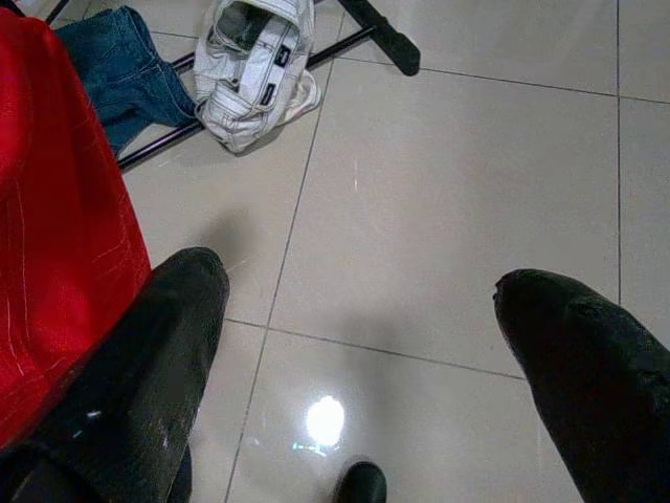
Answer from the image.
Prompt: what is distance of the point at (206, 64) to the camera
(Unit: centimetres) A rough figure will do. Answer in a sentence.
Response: The point at (206, 64) is at a depth of 79 cm.

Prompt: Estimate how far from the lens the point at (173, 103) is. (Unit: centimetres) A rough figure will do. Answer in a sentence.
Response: In this image, the depth of the point at (173, 103) is roughly 76 cm.

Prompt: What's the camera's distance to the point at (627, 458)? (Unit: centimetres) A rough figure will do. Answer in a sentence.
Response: The depth of the point at (627, 458) is 6 cm.

